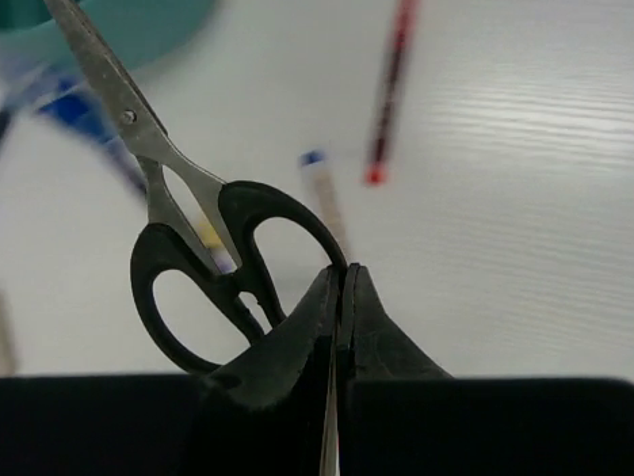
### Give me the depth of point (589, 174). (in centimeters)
roughly 26.6 cm

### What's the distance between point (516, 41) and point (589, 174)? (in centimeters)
roughly 8.0 cm

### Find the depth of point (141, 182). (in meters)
roughly 0.329 m

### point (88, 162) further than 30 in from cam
nope

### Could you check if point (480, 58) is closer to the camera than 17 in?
yep

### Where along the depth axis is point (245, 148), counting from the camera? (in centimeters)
roughly 31.1 cm

